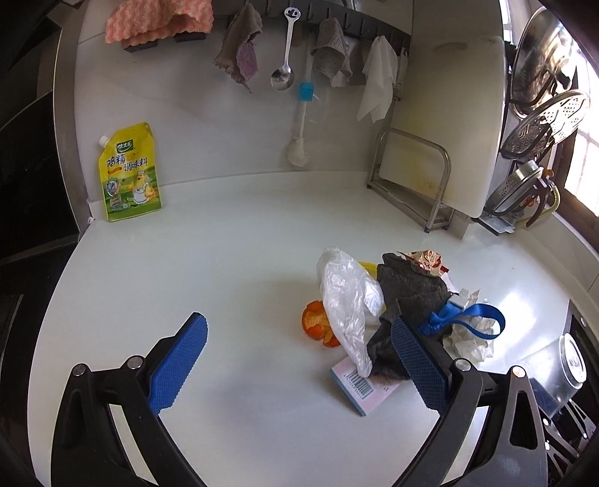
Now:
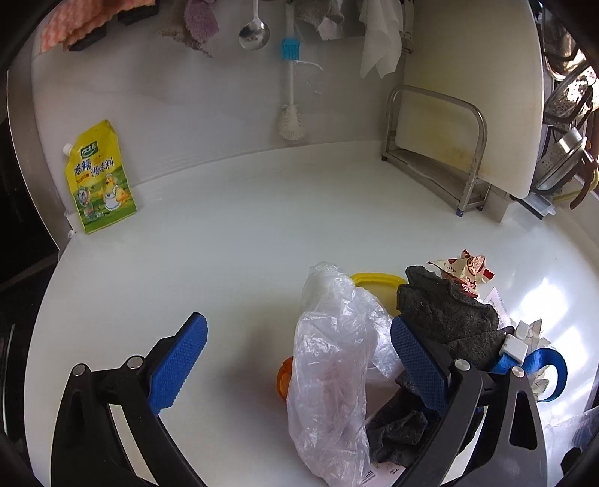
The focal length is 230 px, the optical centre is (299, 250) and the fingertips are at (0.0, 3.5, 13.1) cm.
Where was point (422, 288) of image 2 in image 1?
[393, 266]
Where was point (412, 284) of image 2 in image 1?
[386, 264]
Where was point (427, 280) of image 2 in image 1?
[396, 260]
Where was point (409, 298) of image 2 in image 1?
[384, 271]
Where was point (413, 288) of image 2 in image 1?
[387, 266]
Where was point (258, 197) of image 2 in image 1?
[269, 209]
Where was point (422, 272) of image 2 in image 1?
[393, 256]
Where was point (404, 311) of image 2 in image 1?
[381, 278]
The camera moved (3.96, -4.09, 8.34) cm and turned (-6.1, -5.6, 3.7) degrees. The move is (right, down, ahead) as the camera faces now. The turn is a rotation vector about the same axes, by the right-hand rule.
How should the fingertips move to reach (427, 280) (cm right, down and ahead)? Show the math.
In image 1: (396, 260)
Lens distortion: noticeable, but triangulation still works here
Corrected for the turn = (396, 260) rotated by (6.1, 5.6, -3.7) degrees = (424, 228)
Shift in y = 228 - 280 = -52 px
Pixels from centre = 228 - 250 = -22 px
Depth = (focal length × move down - pixels from centre × move ahead) / shift = (230 × (-4.09) - (-22) × 8.34) / (-52) = (-940.7 - (-183.48)) / (-52) = -757.22 / (-52) = 14.6 cm
Right of the camera ≈ 9.2 cm
Down from the camera ≈ 2.1 cm
From the fingertips = (right, down, depth) - fingertips = (9.2, 2.1, 14.6) - (0.0, 3.5, 13.1) = (9.2, -1.4, 1.5) cm
Between the fingers? no
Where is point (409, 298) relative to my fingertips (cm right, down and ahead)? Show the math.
In image 1: (384, 271)
Lens distortion: noticeable, but triangulation still works here
Corrected for the turn = (384, 271) rotated by (6.1, 5.6, -3.7) degrees = (411, 240)
Shift in y = 240 - 298 = -58 px
Pixels from centre = 240 - 250 = -10 px
Depth = (focal length × move down - pixels from centre × move ahead) / shift = (230 × (-4.09) - (-10) × 8.34) / (-58) = (-940.7 - (-83.4)) / (-58) = -857.3 / (-58) = 14.8 cm
Right of the camera ≈ 7.8 cm
Down from the camera ≈ 3.4 cm
From the fingertips = (right, down, depth) - fingertips = (7.8, 3.4, 14.8) - (0.0, 3.5, 13.1) = (7.8, -0.1, 1.7) cm
Between the fingers? no
